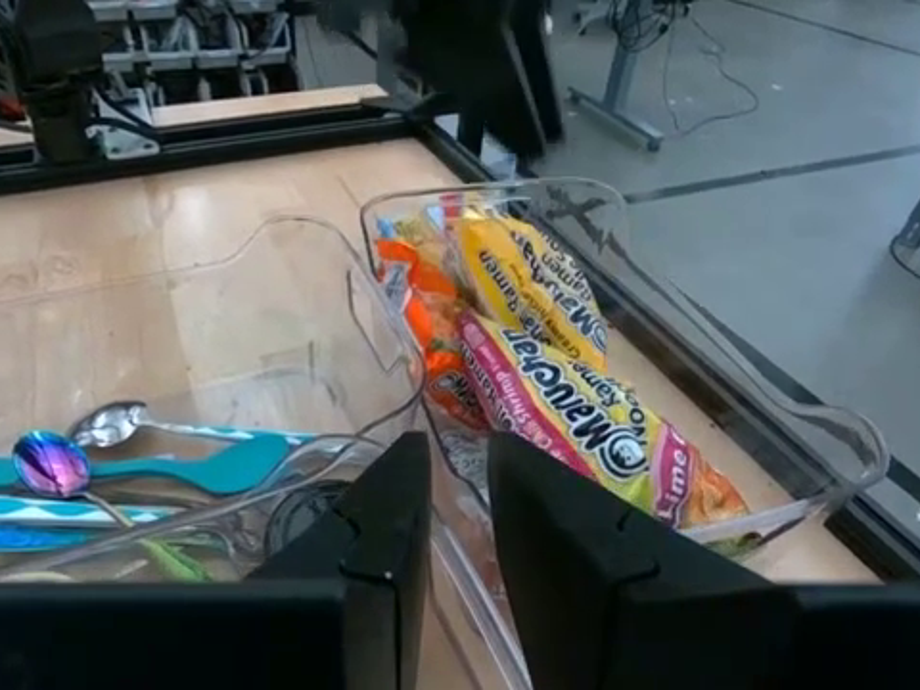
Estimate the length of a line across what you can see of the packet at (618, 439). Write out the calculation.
Real size: about 13.5 cm
Edges: (462, 349), (746, 513)
Size in pixels = sqrt((746 - 462)^2 + (513 - 349)^2) = 328 px
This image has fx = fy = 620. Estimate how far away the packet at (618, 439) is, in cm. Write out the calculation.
Depth = focal length * real size / size in pixels = 620 * 13.5 / 328 = 25.5 cm
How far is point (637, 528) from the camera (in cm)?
6.9
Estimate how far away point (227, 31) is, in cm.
196.7
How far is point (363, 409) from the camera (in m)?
0.38
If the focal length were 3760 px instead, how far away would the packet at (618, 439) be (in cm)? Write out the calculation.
Depth = focal length * real size / size in pixels = 3760 * 13.5 / 328 = 154.8 cm
